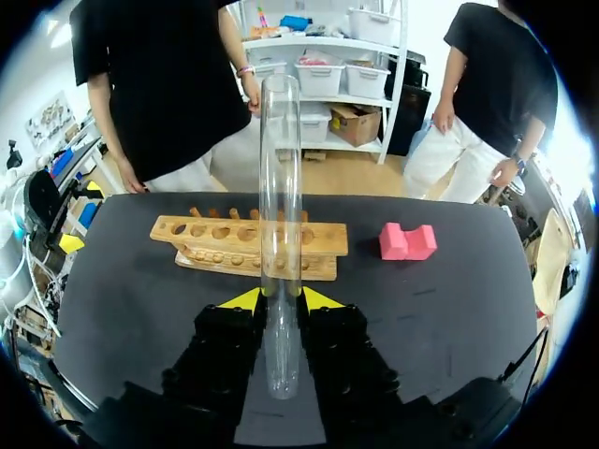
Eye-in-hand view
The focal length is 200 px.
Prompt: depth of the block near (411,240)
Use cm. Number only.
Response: 25.7

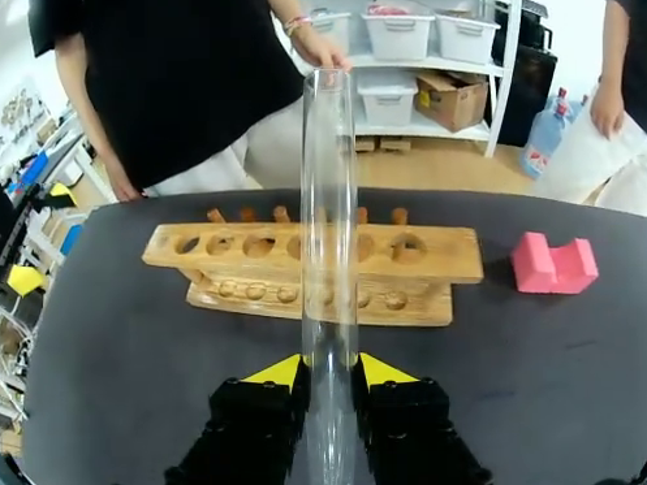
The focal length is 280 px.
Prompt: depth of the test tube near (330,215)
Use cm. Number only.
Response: 10.3

